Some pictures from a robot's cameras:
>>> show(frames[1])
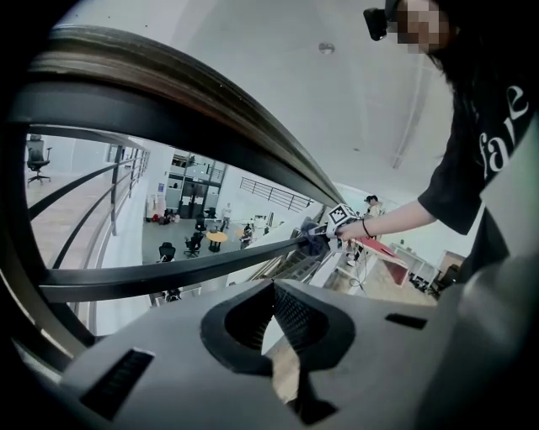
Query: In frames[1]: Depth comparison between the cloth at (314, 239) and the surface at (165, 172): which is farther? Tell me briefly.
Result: Farther: the surface at (165, 172)
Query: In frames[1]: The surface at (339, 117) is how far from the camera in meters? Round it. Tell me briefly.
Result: Around 2.9 metres.
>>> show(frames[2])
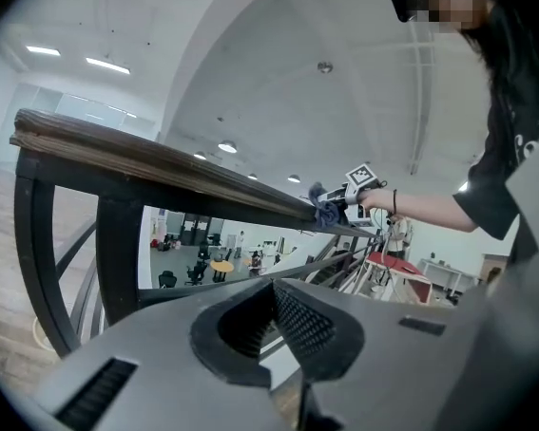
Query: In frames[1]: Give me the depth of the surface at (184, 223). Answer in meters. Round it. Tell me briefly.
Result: Somewhere near 7.0 metres.
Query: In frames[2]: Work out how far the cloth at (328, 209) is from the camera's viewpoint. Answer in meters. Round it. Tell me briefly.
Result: Around 0.4 metres.
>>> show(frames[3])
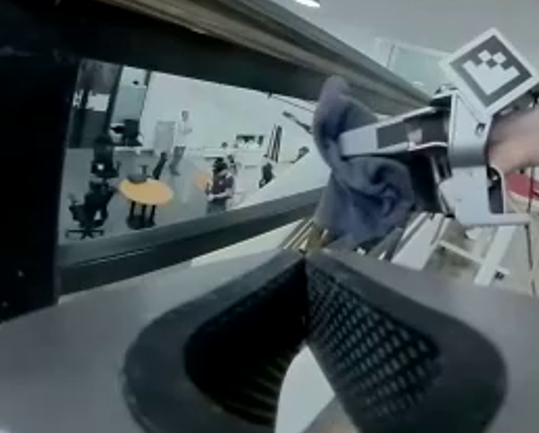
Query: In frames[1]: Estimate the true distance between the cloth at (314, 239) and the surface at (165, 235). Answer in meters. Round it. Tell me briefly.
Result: Straight line: 7.2 metres.
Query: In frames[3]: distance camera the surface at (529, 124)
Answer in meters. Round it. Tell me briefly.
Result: 0.2 metres, roughly.
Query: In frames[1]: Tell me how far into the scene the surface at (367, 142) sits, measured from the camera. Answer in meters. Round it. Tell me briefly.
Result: That's 3.3 metres.
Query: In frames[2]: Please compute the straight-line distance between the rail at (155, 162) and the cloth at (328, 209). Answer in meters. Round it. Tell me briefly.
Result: Looks like 0.4 metres.
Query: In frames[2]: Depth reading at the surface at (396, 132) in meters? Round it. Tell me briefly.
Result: 2.6 metres.
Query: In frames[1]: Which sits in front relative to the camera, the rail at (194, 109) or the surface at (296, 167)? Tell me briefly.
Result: It looks like the rail at (194, 109) is nearer.
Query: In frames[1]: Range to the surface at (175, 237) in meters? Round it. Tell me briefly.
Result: It's about 5.4 metres away.
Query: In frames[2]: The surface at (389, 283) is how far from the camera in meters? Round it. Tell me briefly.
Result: About 1.1 metres.
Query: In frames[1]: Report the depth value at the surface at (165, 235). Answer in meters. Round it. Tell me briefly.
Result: 5.1 metres from the camera.
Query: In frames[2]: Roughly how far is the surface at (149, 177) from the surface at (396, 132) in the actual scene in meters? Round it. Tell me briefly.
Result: 4.6 metres
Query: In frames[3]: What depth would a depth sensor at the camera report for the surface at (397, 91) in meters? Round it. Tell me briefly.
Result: Looks like 0.6 metres.
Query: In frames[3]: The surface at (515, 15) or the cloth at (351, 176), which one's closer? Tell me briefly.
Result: Looks like the cloth at (351, 176).
